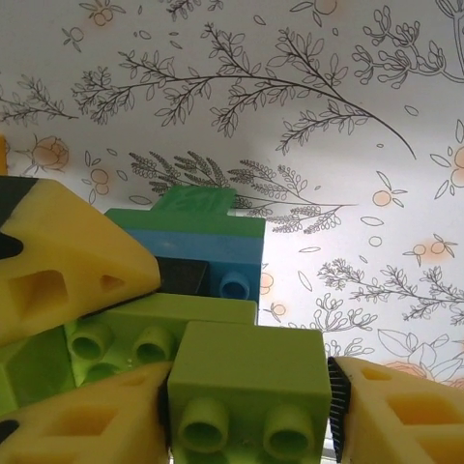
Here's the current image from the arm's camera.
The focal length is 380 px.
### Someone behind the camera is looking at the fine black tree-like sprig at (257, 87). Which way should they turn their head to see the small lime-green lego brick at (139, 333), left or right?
left

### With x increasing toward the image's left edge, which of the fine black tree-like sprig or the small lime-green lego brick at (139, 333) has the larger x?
the small lime-green lego brick

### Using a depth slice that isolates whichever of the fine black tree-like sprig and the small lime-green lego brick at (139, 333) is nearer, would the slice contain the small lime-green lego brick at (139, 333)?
yes

